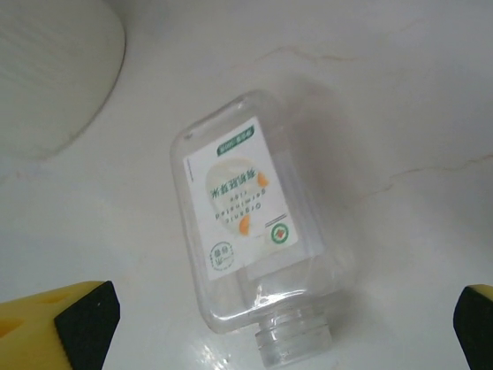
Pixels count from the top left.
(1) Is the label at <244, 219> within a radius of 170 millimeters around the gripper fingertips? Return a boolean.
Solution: True
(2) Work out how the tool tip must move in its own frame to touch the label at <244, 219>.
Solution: Left by 24 millimeters, then down by 42 millimeters, then forward by 100 millimeters
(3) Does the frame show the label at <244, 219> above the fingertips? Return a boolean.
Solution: True
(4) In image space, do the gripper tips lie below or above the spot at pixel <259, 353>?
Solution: Above
